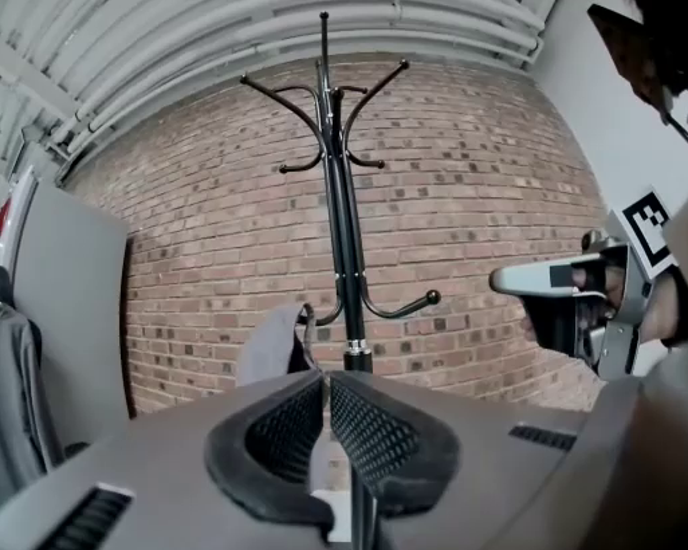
the cap @ [267, 345] vs the point at [358, 303] farther: The point at [358, 303]
depth at the point at [419, 376]: 0.597 m
the cap @ [267, 345] to the point at [451, 337] dist: 0.599 m
camera-to-point at [236, 216] distance: 0.703 m
camera depth of the point at [388, 94]: 0.795 m
distant one of the point at [411, 419], the point at [451, 337]: The point at [451, 337]
the point at [358, 303] ↔ the point at [236, 216] distance: 0.635 m
